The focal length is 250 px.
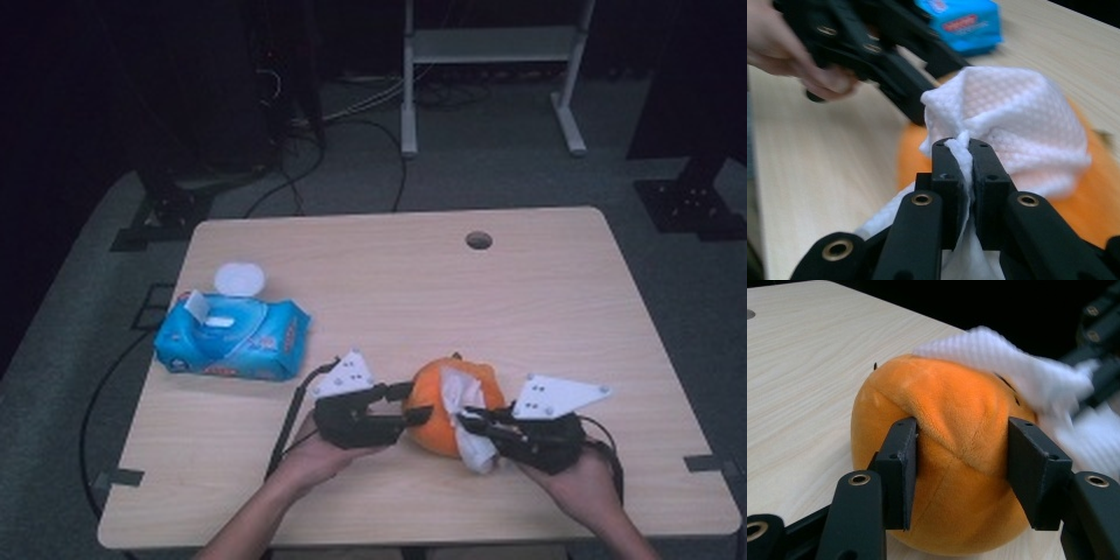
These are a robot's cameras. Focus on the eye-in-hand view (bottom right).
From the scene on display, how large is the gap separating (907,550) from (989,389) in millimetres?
116

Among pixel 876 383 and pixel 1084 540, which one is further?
pixel 876 383

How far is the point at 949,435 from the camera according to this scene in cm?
9.4

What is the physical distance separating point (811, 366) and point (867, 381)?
19.9cm

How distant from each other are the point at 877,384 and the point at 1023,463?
0.073 meters

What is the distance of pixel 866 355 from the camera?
0.335 meters

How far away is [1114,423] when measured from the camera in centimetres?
12.7

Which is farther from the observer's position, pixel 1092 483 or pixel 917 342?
pixel 917 342

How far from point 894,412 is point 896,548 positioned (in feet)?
0.322

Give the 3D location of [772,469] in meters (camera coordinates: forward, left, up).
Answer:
(0.185, 0.117, -0.036)

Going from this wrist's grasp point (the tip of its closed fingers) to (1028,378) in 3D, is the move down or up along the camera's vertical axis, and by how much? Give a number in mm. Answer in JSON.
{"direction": "up", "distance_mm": 27}

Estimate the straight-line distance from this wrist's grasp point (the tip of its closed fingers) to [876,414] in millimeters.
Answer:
39

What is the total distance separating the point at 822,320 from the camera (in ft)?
1.283

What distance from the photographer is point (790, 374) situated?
10.81 inches

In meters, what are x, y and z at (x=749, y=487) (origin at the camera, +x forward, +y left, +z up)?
(0.172, 0.124, -0.045)

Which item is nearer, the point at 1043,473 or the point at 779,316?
the point at 1043,473

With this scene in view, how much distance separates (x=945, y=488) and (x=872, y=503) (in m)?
0.040

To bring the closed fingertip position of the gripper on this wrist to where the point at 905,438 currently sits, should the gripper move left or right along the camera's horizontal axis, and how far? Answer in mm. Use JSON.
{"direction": "left", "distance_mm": 21}

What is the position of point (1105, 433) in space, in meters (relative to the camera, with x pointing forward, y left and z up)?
(0.123, -0.085, -0.007)

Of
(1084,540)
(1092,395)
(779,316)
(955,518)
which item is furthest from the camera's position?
(779,316)

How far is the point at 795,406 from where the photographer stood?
23.8 centimetres

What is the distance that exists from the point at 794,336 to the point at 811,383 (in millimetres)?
112

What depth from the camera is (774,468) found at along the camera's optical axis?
0.611 feet

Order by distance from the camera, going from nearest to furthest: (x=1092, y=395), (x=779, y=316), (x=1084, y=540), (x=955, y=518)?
1. (x=1084, y=540)
2. (x=955, y=518)
3. (x=1092, y=395)
4. (x=779, y=316)

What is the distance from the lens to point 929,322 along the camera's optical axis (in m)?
0.469

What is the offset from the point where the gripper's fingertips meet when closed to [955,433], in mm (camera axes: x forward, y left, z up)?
(-19, 4, 3)

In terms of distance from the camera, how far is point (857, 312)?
0.442 m
